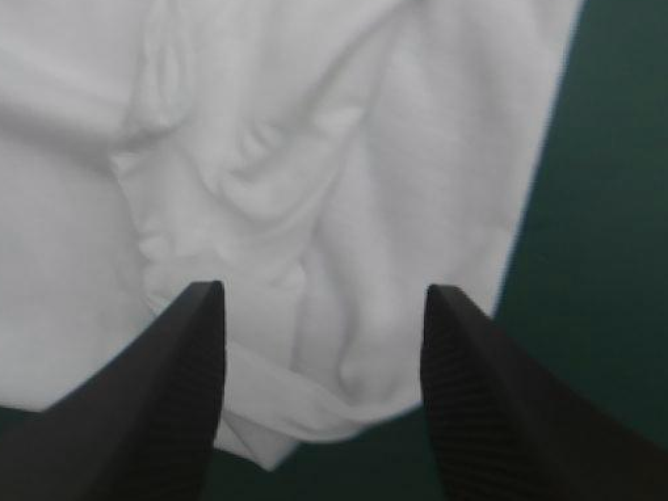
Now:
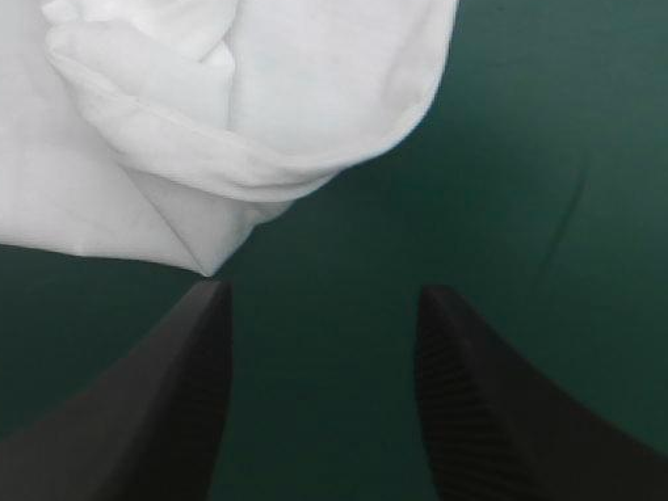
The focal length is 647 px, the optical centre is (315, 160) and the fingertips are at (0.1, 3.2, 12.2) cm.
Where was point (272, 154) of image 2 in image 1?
[338, 403]
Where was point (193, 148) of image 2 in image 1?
[267, 392]
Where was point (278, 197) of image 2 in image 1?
[335, 437]
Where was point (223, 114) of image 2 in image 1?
[292, 337]
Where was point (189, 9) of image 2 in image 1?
[270, 242]
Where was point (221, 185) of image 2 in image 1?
[287, 426]
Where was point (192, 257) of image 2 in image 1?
[253, 459]
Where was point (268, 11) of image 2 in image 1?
[338, 233]
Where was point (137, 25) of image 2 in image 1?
[221, 253]
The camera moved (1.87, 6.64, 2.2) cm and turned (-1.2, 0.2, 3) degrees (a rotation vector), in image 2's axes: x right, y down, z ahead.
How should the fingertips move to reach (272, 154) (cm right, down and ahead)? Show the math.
In image 1: (338, 403)
Lens distortion: small
With the camera's turn undone = (338, 403) rotated by (1.2, -0.2, -3) degrees = (348, 386)
Disparity in y = 386 - 154 = 232 px
Pixels from centre = 386 - 160 = 226 px
Depth = (focal length × move down - pixels from centre × move ahead) / disparity = (647 × 6.64 - 226 × 2.2) / 232 = (4296.08 - 497.2) / 232 = 3798.88 / 232 = 16.4 cm
Right of the camera = (x - centre x) × depth / focal length = (272 - 315) × 16.4 / 647 = -1.1 cm
Down from the camera = (y - centre y) × depth / focal length = (154 - 160) × 16.4 / 647 = -0.2 cm
Offset = (right, down, depth) - fingertips = (-1.1, -0.2, 16.4) - (0.1, 3.2, 12.2) = (-1.2, -3.4, 4.2) cm
Between the fingers? no
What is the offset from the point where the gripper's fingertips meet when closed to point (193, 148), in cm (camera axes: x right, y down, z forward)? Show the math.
In image 1: (267, 392)
Lens distortion: small
With the camera's turn undone = (267, 392) rotated by (1.2, -0.2, -3) degrees = (277, 379)
Disparity in y = 379 - 148 = 231 px
Pixels from centre = 379 - 160 = 219 px
Depth = (focal length × move down - pixels from centre × move ahead) / disparity = (647 × 6.64 - 219 × 2.2) / 231 = (4296.08 - 481.8) / 231 = 3814.28 / 231 = 16.5 cm
Right of the camera = (x - centre x) × depth / focal length = (193 - 315) × 16.5 / 647 = -3.1 cm
Down from the camera = (y - centre y) × depth / focal length = (148 - 160) × 16.5 / 647 = -0.3 cm
Offset = (right, down, depth) - fingertips = (-3.1, -0.3, 16.5) - (0.1, 3.2, 12.2) = (-3.2, -3.5, 4.3) cm
Between the fingers? no
